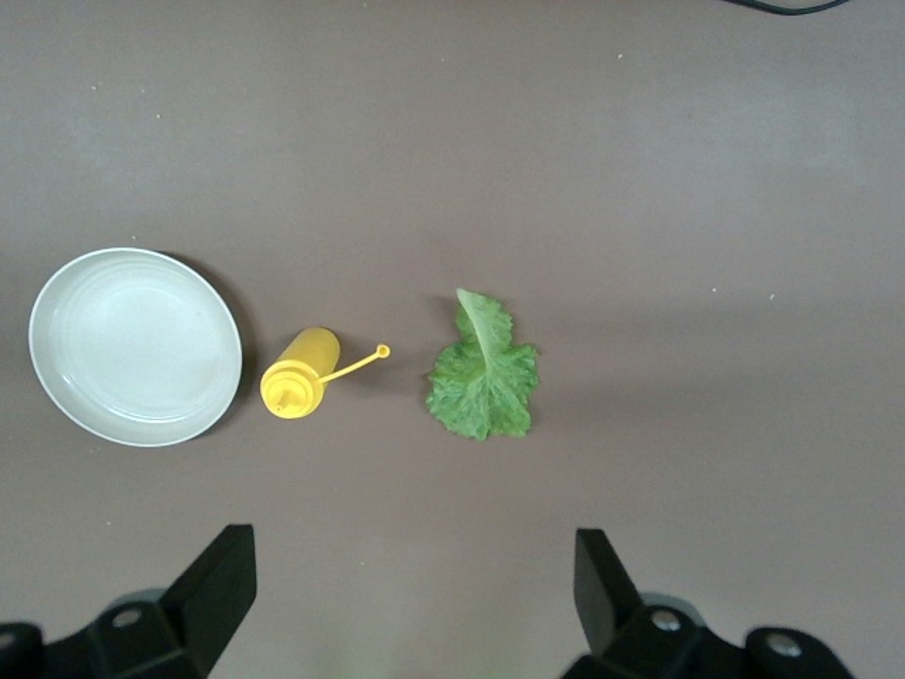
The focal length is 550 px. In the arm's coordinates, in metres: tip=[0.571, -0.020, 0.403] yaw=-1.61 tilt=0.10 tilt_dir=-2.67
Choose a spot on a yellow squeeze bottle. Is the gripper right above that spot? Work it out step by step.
Yellow squeeze bottle: at (293, 382)
Where the gripper would land: (421, 320)
Error right in the picture: about -0.096 m
Error up in the picture: about -0.021 m
Picture right, in the arm's axes = (cos(yaw), sin(yaw)) = (cos(-1.61), sin(-1.61)) = (-0.039, -0.999)
Picture up, in the arm's axes = (-sin(yaw), cos(yaw)) = (0.999, -0.039)
Move = error right * picture right + error up * picture up = -0.096 * (-0.039, -0.999) + (-0.021) * (0.999, -0.039) = (-0.017, 0.097) m
New position = tip + move = (0.571, -0.020) + (-0.017, 0.097) = (0.554, 0.077) m
Distance to move = sqrt((-0.017)^2 + 0.097^2) = 0.098 m
Lined up (within 0.02 m)? 0.098 >= 0.02, so no
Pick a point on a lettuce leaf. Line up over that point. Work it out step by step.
Lettuce leaf: at (482, 375)
Where the gripper would land: (421, 320)
Error right in the picture: about 0.060 m
Error up in the picture: about -0.054 m
Picture right, in the arm's axes = (cos(yaw), sin(yaw)) = (cos(-1.61), sin(-1.61)) = (-0.039, -0.999)
Picture up, in the arm's axes = (-sin(yaw), cos(yaw)) = (0.999, -0.039)
Move = error right * picture right + error up * picture up = 0.060 * (-0.039, -0.999) + (-0.054) * (0.999, -0.039) = (-0.056, -0.058) m
New position = tip + move = (0.571, -0.020) + (-0.056, -0.058) = (0.515, -0.078) m
Distance to move = sqrt((-0.056)^2 + (-0.058)^2) = 0.081 m
Lined up to begin with (within 0.02 m)? 0.081 >= 0.02, so no
